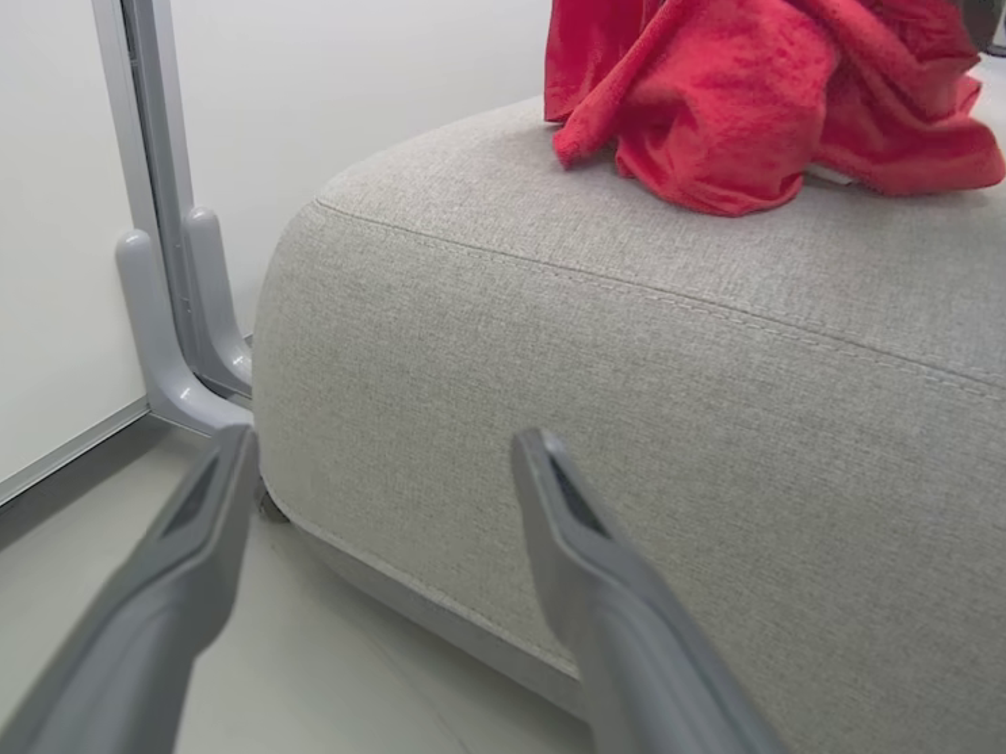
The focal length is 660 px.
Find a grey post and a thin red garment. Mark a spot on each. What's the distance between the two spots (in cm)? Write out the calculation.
Grey post: at (165, 202), depth: about 60.6 cm
Thin red garment: at (760, 68), depth: about 26.4 cm
Gap across the image: about 36.8 cm
Depth gap = 60.6 - 26.4 = 34.2 cm
Total distance = sqrt(gap across the image^2 + depth gap^2) = sqrt(36.8^2 + 34.2^2) = 50.2 cm
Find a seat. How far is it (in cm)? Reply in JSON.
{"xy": [760, 405], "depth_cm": 25.6}
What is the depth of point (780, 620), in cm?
27.4
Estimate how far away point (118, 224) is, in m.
0.562
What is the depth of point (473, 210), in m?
0.336
